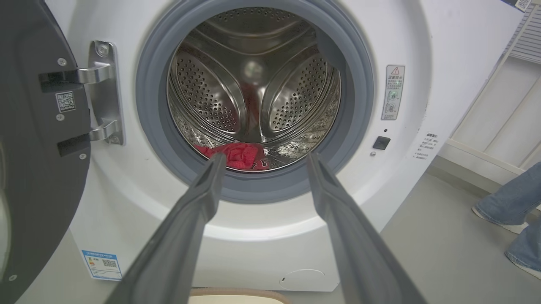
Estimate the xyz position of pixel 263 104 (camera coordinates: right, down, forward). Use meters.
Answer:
(-0.020, -0.138, 0.692)

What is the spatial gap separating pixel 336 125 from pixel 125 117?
1.095ft

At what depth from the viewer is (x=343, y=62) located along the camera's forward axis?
0.302 metres

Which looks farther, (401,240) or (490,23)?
(401,240)

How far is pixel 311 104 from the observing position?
2.342 feet

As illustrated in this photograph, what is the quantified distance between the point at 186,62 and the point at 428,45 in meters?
0.590

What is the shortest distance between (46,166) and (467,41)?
515 millimetres

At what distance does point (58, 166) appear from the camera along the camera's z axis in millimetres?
226

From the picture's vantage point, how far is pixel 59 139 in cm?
21.7

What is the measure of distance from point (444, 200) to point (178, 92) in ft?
4.731

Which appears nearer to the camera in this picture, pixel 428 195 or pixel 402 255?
pixel 402 255

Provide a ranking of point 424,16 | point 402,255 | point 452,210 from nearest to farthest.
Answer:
point 424,16 → point 402,255 → point 452,210

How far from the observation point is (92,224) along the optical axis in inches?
14.27

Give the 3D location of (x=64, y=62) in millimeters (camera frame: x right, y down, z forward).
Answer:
(-202, -83, 197)

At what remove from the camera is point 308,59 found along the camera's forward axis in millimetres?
637

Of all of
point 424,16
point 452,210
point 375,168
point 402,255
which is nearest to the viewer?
point 424,16

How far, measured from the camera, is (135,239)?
1.269 ft

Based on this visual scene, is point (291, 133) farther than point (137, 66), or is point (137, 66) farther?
point (291, 133)

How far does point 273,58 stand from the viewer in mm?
618

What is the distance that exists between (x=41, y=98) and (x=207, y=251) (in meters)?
0.361

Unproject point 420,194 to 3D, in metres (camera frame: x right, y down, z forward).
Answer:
(0.837, 0.270, 1.135)

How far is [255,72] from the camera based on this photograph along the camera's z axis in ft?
2.089

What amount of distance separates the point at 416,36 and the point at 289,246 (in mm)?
413
